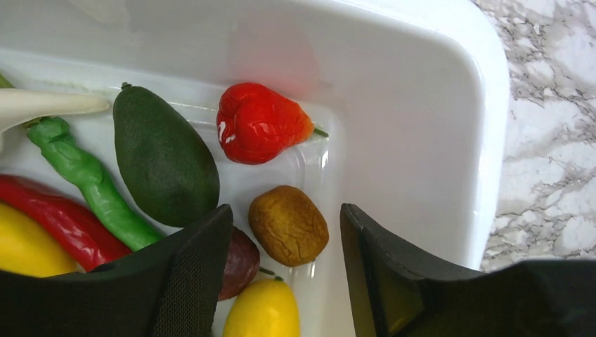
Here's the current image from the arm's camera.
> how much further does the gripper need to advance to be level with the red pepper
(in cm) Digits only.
7.2
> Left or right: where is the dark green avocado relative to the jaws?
left
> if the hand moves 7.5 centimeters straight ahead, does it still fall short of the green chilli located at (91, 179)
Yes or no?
No.
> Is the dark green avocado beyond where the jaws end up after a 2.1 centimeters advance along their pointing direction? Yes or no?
Yes.
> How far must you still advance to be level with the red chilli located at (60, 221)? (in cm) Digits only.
2.1
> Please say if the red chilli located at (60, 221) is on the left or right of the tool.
left
